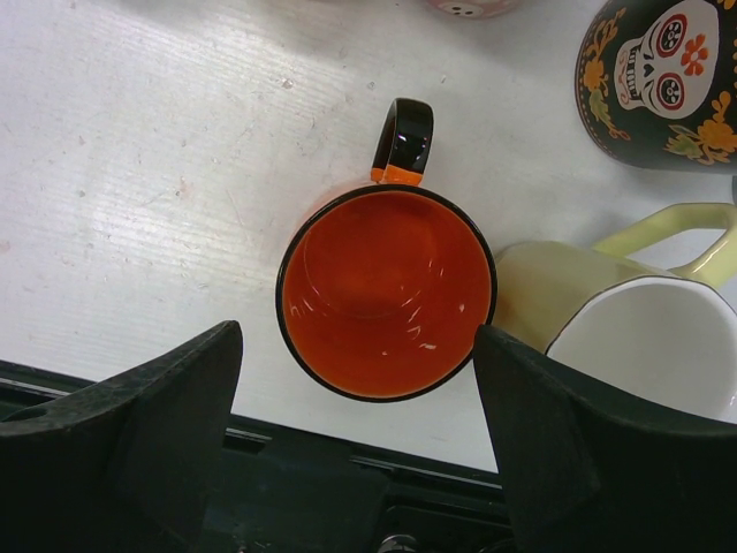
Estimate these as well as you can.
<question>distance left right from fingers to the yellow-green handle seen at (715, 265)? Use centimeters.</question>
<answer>13.5cm to the right</answer>
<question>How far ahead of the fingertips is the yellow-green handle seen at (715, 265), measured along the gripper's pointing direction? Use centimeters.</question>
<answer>3.0cm</answer>
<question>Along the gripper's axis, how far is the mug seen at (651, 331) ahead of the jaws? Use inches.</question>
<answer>1.0in</answer>
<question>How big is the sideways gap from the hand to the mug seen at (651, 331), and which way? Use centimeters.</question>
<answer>12.7cm to the right</answer>
